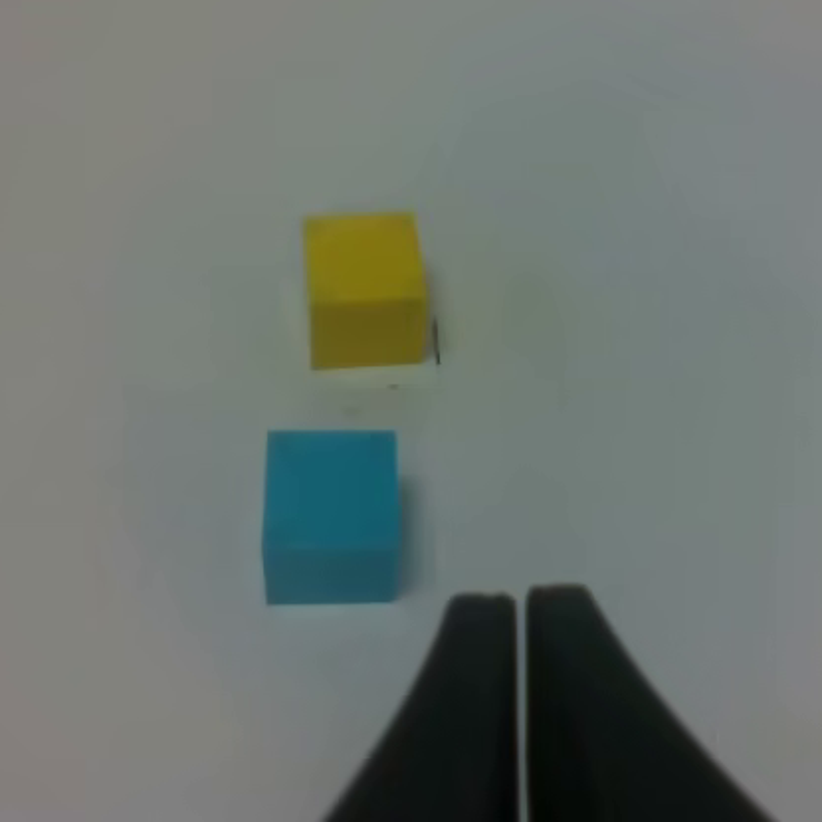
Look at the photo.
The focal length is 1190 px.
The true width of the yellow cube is 3.9 centimeters.
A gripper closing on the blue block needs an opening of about 3.9 centimeters.
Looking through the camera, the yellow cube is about 40.5 centimeters away.
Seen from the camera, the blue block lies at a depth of 35.5 centimeters.
